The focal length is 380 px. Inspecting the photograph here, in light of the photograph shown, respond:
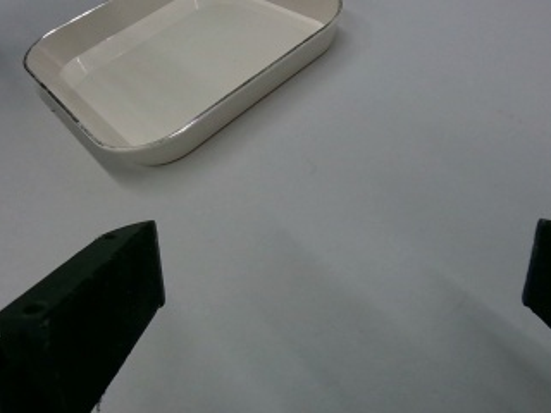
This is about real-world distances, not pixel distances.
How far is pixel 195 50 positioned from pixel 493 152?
177 millimetres

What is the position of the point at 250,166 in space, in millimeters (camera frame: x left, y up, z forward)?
(11, 18, 170)

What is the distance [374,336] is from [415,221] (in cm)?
4.6

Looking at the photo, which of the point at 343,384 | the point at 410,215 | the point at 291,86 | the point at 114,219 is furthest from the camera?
the point at 291,86

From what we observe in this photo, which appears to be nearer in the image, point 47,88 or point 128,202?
point 128,202

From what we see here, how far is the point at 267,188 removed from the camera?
0.16 metres

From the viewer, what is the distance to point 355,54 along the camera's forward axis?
0.661 feet

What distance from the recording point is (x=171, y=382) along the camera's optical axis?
122 mm

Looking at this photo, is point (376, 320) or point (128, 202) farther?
point (128, 202)

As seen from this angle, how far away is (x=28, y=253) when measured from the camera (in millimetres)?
167

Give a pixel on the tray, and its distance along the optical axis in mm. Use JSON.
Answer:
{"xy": [116, 136], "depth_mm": 197}

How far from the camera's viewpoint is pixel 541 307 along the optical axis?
0.08 metres

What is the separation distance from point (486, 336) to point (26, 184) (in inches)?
8.29

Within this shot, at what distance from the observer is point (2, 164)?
208 millimetres

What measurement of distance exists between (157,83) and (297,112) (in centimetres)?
8.8

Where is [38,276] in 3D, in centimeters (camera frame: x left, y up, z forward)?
(9.5, -2.8, 15.8)

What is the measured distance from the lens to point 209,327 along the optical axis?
130 millimetres

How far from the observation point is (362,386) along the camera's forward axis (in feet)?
0.35
